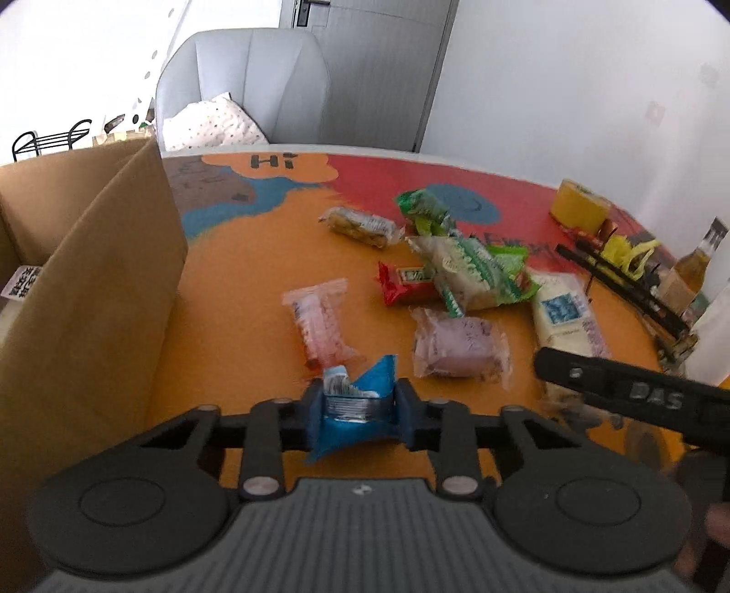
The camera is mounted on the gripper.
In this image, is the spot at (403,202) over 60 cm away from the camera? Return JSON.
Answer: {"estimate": false}
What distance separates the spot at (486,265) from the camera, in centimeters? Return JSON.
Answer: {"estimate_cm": 21.9}
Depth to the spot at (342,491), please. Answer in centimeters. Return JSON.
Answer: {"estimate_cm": 5.9}
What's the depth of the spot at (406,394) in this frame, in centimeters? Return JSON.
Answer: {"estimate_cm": 12.5}
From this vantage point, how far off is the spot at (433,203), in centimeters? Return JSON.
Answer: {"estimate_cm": 28.1}
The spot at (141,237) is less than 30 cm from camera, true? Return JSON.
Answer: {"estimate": true}
